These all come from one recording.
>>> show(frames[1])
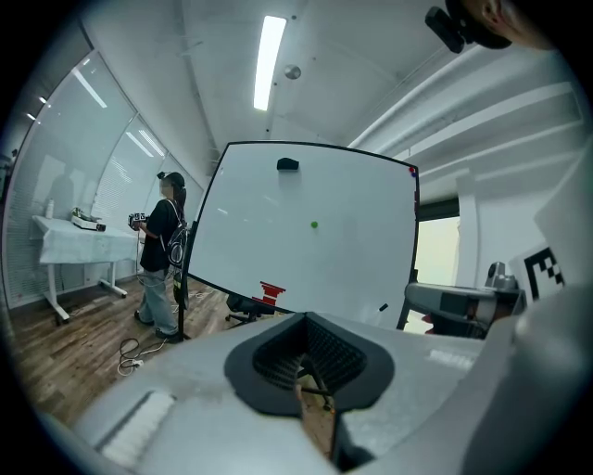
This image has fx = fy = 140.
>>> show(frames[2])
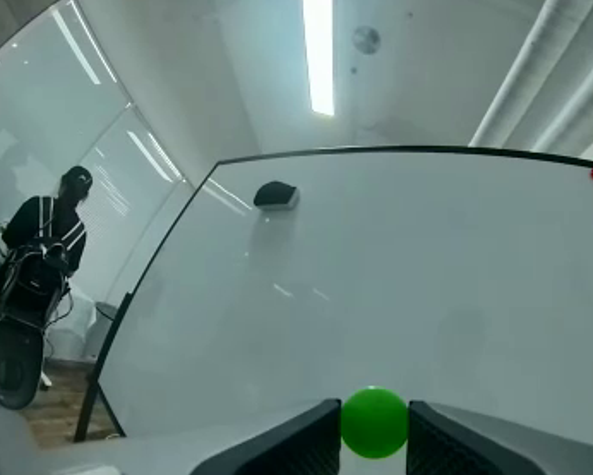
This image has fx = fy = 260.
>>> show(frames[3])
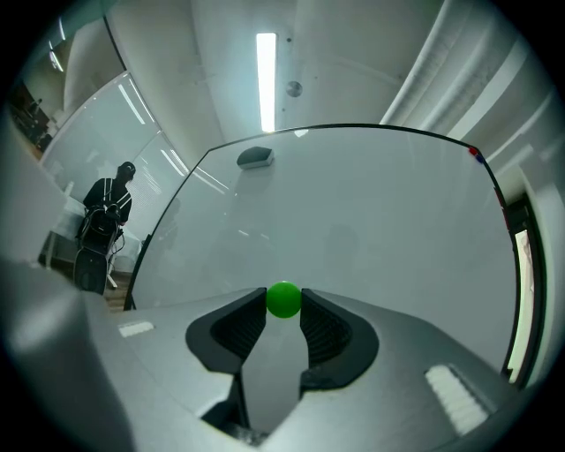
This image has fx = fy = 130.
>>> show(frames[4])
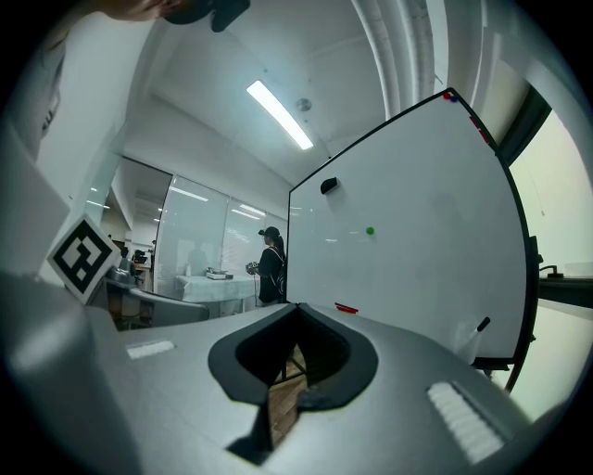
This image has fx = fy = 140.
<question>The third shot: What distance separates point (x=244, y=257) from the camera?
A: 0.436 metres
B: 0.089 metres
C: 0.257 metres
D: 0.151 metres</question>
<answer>C</answer>
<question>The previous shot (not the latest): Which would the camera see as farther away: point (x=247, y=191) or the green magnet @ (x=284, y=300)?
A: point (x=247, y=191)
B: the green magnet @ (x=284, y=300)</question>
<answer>A</answer>
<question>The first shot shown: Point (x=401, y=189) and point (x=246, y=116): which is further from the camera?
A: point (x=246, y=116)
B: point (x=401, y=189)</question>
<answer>A</answer>
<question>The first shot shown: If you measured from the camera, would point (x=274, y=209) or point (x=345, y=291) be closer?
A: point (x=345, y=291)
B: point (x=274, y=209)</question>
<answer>A</answer>
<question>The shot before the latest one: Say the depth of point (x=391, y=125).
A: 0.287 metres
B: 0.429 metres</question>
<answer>A</answer>
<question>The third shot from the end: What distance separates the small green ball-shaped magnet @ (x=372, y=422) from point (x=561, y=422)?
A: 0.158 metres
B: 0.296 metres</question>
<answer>B</answer>
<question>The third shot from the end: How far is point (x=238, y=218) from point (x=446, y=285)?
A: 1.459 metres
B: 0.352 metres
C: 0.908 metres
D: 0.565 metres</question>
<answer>D</answer>
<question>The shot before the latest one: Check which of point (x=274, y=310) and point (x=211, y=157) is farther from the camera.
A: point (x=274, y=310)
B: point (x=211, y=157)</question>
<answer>B</answer>
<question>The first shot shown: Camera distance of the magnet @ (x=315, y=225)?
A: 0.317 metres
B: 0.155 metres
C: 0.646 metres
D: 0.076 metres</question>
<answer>C</answer>
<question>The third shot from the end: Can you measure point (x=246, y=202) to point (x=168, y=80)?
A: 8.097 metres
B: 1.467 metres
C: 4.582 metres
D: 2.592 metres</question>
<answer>D</answer>
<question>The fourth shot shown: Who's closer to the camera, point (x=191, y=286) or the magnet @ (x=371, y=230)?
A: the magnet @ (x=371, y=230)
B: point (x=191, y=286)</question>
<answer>A</answer>
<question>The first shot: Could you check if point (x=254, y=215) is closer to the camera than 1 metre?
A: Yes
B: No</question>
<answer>A</answer>
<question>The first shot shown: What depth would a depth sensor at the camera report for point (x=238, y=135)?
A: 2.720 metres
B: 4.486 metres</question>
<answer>A</answer>
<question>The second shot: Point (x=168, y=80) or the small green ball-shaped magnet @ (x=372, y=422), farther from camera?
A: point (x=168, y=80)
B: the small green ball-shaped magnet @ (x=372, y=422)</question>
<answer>A</answer>
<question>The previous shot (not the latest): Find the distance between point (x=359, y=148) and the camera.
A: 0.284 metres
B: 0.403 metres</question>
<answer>A</answer>
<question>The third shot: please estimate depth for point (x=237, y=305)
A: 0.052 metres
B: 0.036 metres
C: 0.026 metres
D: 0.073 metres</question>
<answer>D</answer>
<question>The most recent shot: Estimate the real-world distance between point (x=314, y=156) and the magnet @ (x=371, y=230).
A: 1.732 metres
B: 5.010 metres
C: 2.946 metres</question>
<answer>C</answer>
